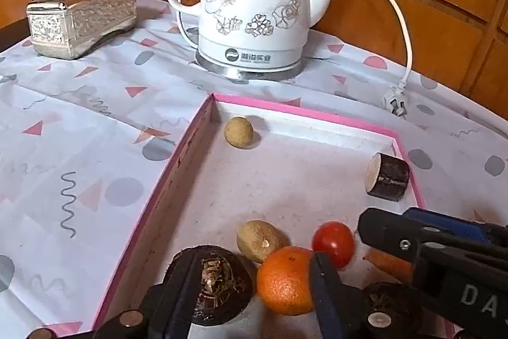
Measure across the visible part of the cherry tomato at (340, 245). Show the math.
Real size ≈ 2.9 cm
Edges: (317, 229), (354, 256)
Apparent size = sqrt((354 - 317)^2 + (256 - 229)^2) = 46 px
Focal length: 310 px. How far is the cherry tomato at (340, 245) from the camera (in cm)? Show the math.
Depth = focal length * real size / apparent size = 310 * 2.9 / 46 = 19.5 cm
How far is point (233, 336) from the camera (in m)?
0.15
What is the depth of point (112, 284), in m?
0.14
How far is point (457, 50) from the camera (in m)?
0.39
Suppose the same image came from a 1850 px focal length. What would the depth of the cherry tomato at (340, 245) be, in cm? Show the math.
Depth = focal length * real size / apparent size = 1850 * 2.9 / 46 = 116.6 cm
